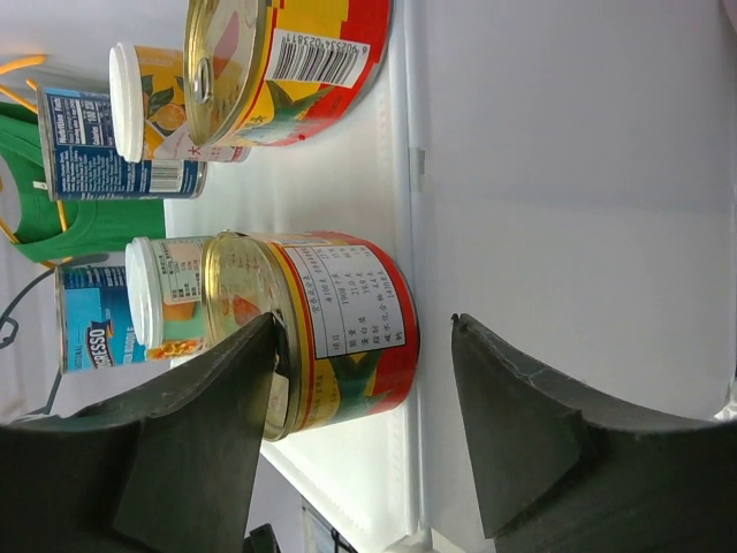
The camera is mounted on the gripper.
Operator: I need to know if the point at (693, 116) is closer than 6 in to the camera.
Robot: No
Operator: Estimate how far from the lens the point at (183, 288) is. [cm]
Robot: 25.7 cm
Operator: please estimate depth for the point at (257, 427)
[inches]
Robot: 4.9 in
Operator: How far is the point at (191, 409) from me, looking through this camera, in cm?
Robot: 7.9 cm
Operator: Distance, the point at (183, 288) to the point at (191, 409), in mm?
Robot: 194 mm
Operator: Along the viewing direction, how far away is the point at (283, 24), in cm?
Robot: 12.9 cm
